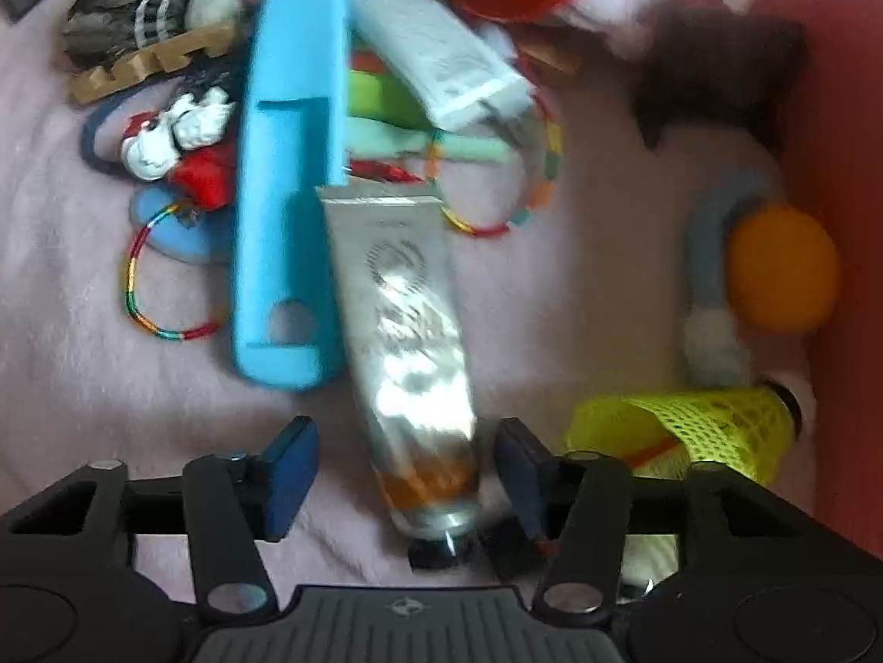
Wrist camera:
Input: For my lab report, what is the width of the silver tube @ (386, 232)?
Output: About 30 mm
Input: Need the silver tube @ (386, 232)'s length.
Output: About 112 mm
